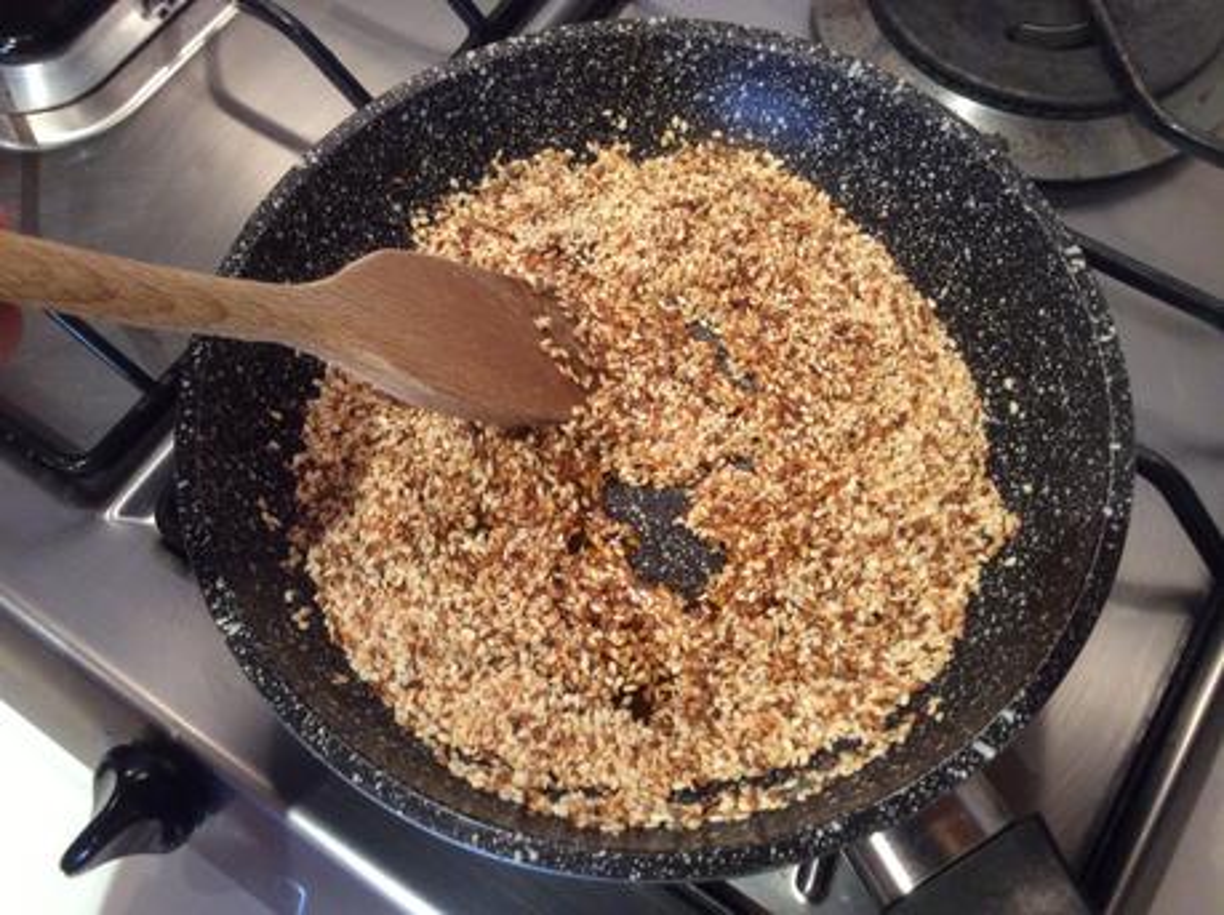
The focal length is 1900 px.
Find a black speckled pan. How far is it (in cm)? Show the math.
Position in the image: (873, 182)
Opposite edges: (185, 414), (1121, 390)
Span in pixels = √((1121 − 185)² + (414 − 390)²) = 936 px
Real span ≈ 25.5 cm
Distance = focal length × real span / span in pixels = 1900 × 25.5 / 936 = 51.8 cm
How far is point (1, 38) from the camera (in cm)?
56.6
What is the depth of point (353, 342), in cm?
46.9
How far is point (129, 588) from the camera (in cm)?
50.8
